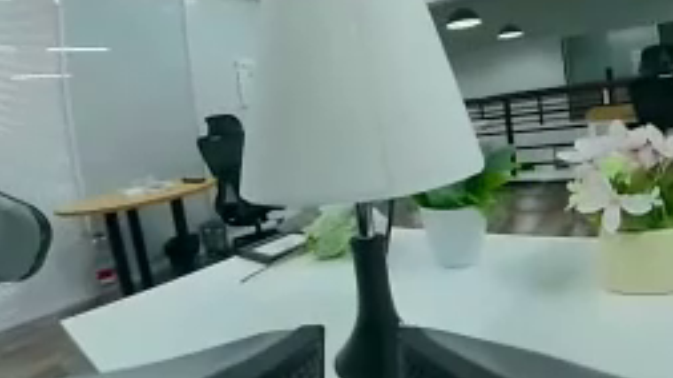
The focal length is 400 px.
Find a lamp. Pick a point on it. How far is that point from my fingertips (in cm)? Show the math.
Where the fingertips would meet: pixel (344, 328), depth ≈ 10.7 cm
Lamp: pixel (357, 115), depth ≈ 26.4 cm
Ahead = object depth − fingertip depth = 26.4 − 10.7 = 15.7 cm
Right of the fingertips ≈ -0.1 cm
Down from the fingertips ≈ -6.8 cm
Total distance = √(ahead² + right² + down²) = √(15.7² + (-0.1)² + (-6.8)²) = 17.1 cm
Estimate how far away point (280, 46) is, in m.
0.292
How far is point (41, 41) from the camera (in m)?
2.242
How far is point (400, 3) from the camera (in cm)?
29.2
